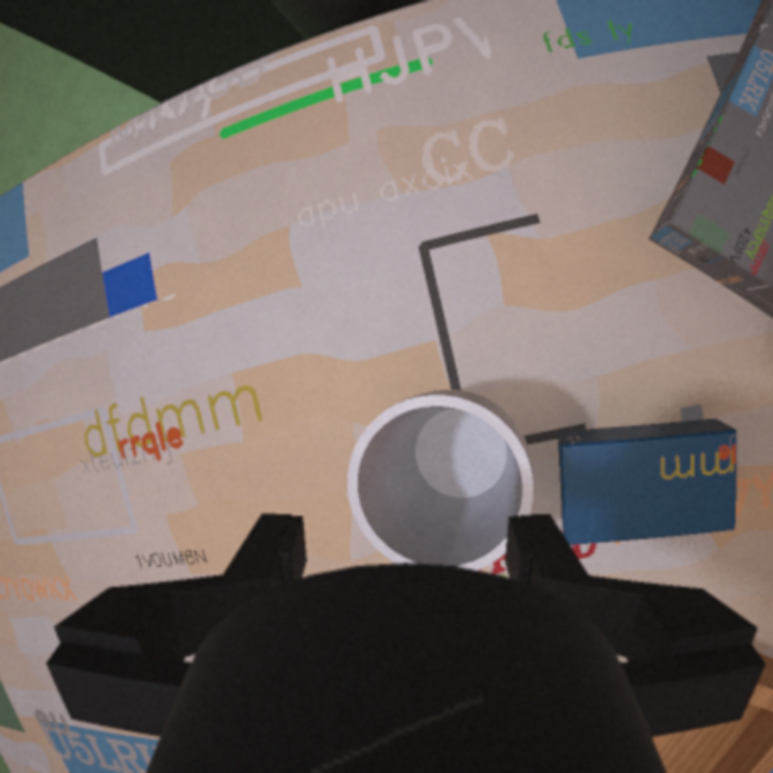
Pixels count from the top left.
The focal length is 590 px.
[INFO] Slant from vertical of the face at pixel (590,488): 90°
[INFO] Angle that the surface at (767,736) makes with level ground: 89°
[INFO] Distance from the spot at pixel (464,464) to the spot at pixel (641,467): 6.6 cm
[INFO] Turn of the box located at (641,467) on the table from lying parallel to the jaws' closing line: 6°
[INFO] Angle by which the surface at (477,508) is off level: 73°
